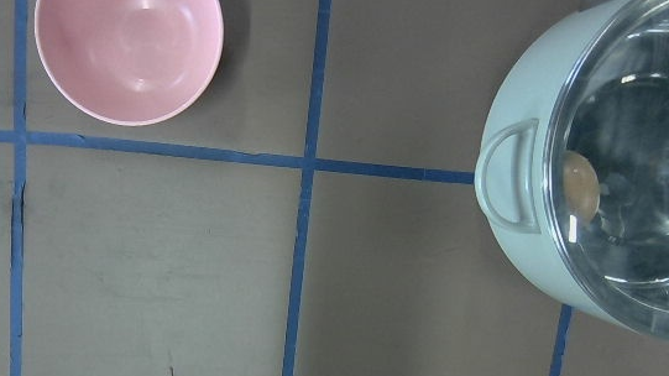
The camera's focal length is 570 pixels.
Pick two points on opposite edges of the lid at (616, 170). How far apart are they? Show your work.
Real size: about 19.1 cm
Opposite edges: (616, 15), (616, 318)
Apparent size = 318 - 15 = 303 px
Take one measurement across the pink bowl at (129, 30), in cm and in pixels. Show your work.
Real size: about 13.2 cm
Opposite edges: (36, 42), (221, 42)
Apparent size = 221 - 36 = 185 px
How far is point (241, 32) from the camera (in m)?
0.461
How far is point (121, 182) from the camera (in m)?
0.480
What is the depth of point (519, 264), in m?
0.454
